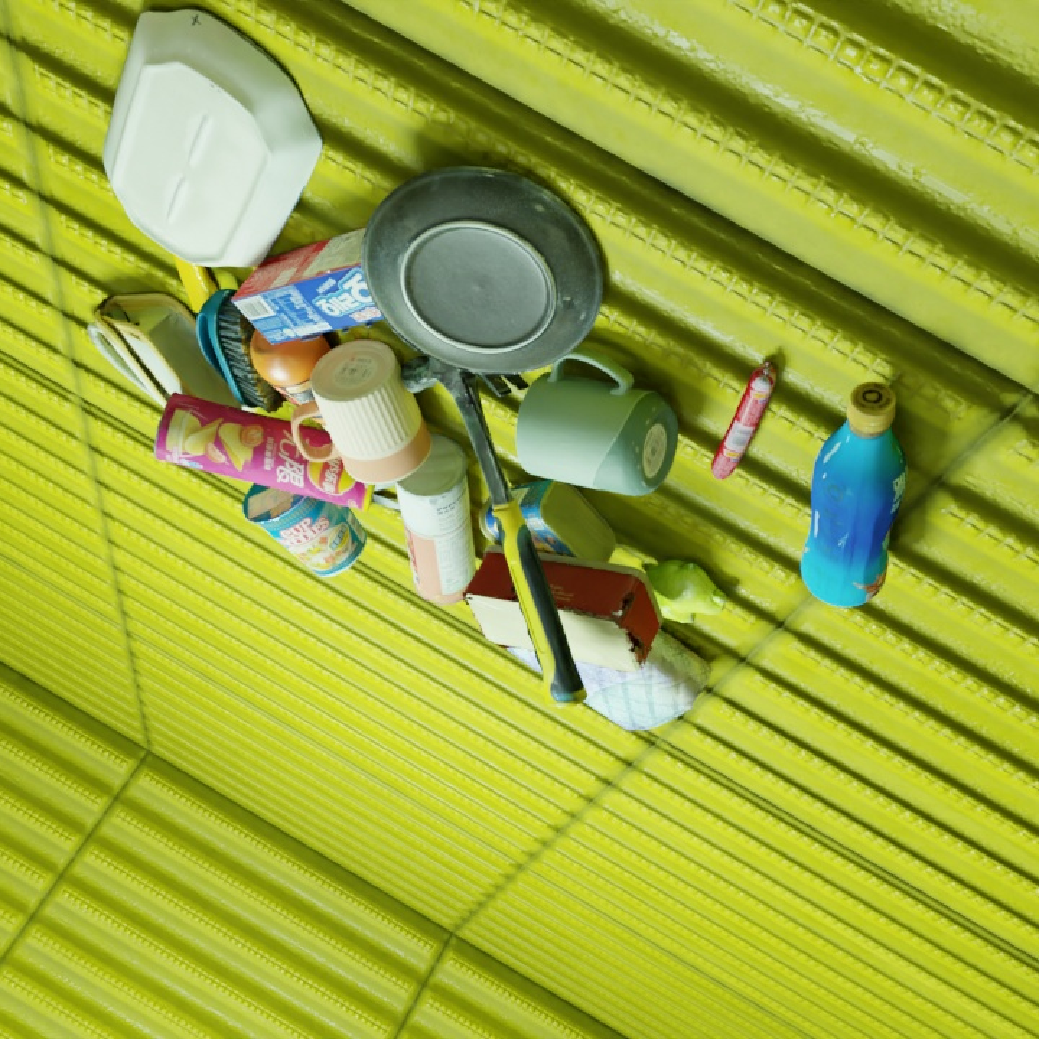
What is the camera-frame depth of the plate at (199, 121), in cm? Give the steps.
Edge pixels: (211, 14), (211, 267)
Actual span across the line of sight ≈ 19.7 cm
Apparent span = 267 - 14 = 253 px
Focal length ≈ 1320 px
Distance from the camera = focal length · actual span / apparent span = 1320 · 19.7 / 253 = 102.8 cm
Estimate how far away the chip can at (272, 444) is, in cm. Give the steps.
Edge pixels: (155, 437), (369, 490)
Actual span across the line of sight ≈ 21.4 cm
Apparent span = √((369 - 155)² + (490 - 437)²) = 220 px
Distance from the camera = focal length · actual span / apparent span = 1320 · 21.4 / 220 = 128.4 cm
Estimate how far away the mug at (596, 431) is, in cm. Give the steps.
Edge pixels: (516, 422), (678, 422)
Actual span across the line of sight ≈ 12.5 cm
Apparent span = 678 - 516 = 162 px
Distance from the camera = focal length · actual span / apparent span = 1320 · 12.5 / 162 = 101.9 cm
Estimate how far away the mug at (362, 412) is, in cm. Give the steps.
Edge pixels: (341, 344), (396, 482)
Actual span across the line of sight ≈ 13.3 cm
Apparent span = √((396 - 341)² + (482 - 344)²) = 149 px
Distance from the camera = focal length · actual span / apparent span = 1320 · 13.3 / 149 = 117.8 cm
